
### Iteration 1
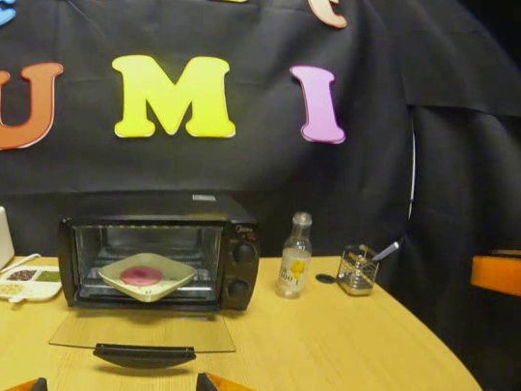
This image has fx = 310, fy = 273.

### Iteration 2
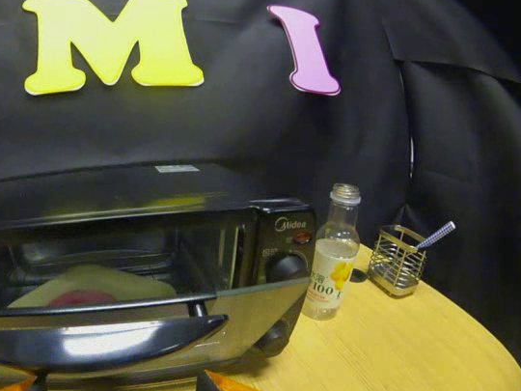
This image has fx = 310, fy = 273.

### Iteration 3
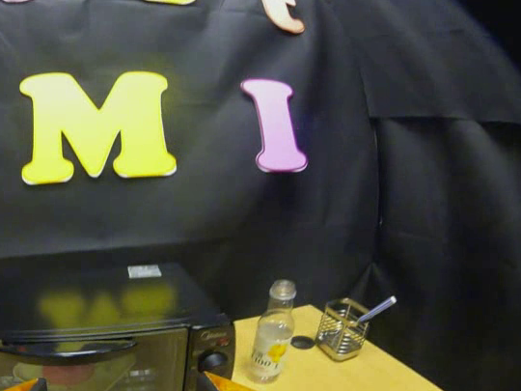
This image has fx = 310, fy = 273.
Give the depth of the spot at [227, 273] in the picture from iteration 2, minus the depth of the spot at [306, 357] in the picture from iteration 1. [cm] -17.7 centimeters
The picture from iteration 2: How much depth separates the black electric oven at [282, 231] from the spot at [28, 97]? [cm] 17.8 centimeters
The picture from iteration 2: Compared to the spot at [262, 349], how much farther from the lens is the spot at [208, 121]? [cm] 33.7 centimeters
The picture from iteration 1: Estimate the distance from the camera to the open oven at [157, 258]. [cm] 51.8 centimeters
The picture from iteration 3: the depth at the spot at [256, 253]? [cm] 74.3 centimeters
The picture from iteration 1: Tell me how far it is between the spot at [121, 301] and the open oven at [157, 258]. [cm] 11.3 centimeters
